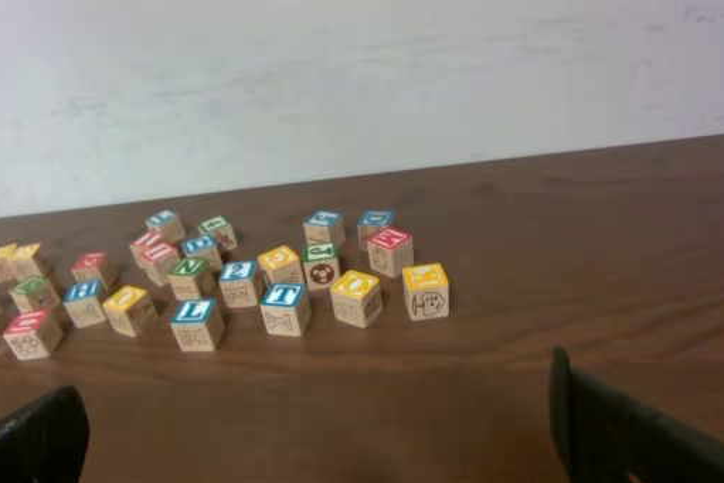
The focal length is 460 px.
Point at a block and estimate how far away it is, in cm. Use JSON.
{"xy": [354, 289], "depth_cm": 35.6}
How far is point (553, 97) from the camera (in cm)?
53.7
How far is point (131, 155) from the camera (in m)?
0.642
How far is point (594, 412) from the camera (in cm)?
7.9
